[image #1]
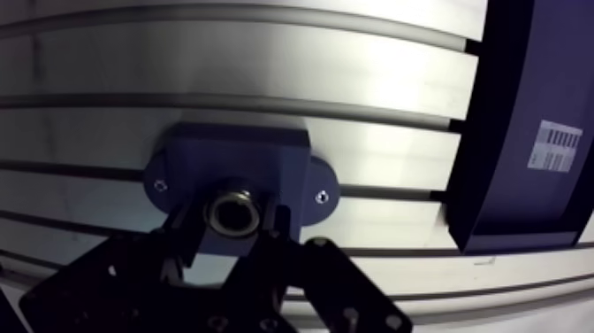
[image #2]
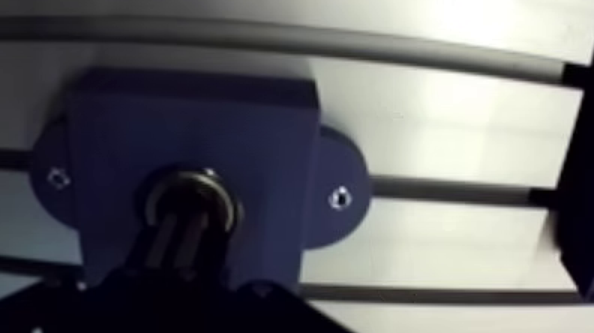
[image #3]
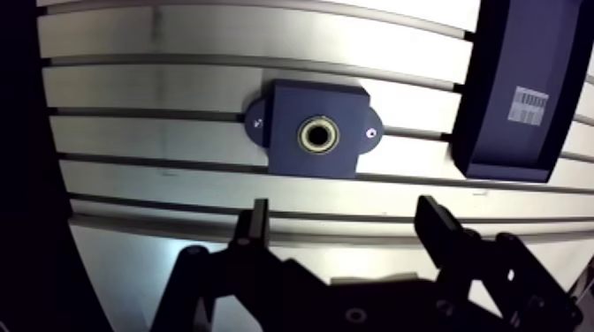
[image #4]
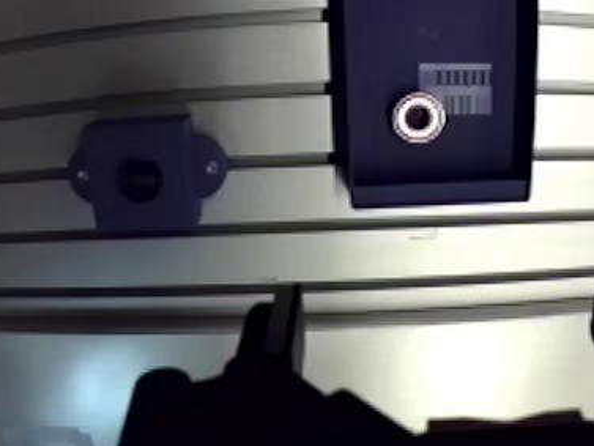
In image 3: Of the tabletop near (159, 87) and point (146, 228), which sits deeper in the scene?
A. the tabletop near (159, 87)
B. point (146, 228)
B
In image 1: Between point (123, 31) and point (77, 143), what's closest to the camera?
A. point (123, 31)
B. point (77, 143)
A
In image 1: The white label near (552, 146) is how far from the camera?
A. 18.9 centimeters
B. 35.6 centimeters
A
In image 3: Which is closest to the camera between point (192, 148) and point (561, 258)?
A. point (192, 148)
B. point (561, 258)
A
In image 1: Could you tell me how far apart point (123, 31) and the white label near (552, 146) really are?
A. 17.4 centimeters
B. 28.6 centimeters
B
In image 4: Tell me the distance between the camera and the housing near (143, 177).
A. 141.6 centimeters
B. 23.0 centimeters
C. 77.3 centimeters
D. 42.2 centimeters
D
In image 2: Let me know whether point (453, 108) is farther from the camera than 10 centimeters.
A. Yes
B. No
A
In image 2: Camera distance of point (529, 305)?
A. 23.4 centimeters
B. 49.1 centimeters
A
